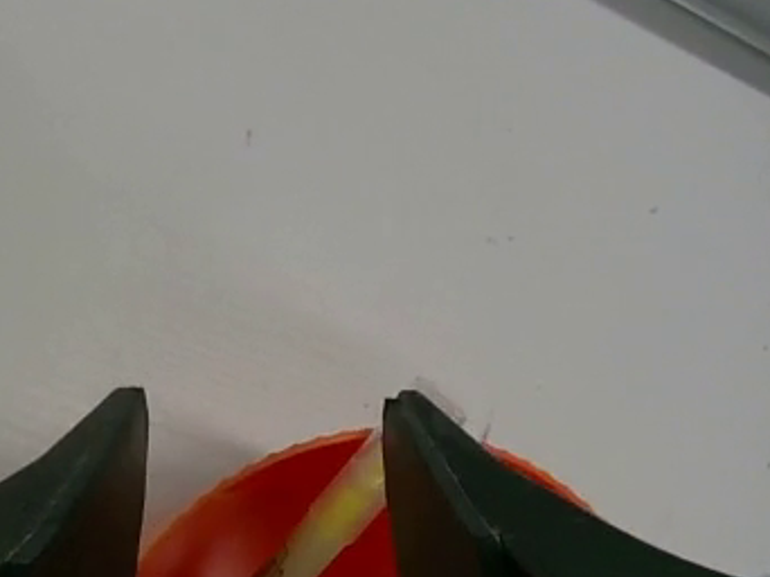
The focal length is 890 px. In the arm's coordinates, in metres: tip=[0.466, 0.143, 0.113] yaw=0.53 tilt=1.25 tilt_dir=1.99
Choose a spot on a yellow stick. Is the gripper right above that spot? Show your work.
Yellow stick: at (300, 560)
Spot straight below the gripper: (136, 508)
Offset right in the picture: about 0.017 m
Offset up in the picture: about -0.022 m
Picture right, in the arm's axes = (cos(yaw), sin(yaw)) = (cos(0.53), sin(0.53)) = (0.863, 0.506)
Picture up, in the arm's axes = (-sin(yaw), cos(yaw)) = (-0.506, 0.863)
Move = offset right * picture right + offset up * picture up = 0.017 * (0.863, 0.506) + (-0.022) * (-0.506, 0.863) = (0.026, -0.010) m
Goal = tip + move = (0.466, 0.143) + (0.026, -0.010) = (0.492, 0.133) m
Distance to move = sqrt(0.026^2 + (-0.010)^2) = 0.028 m
Lined up (within 0.02 m)? 0.028 >= 0.02, so no
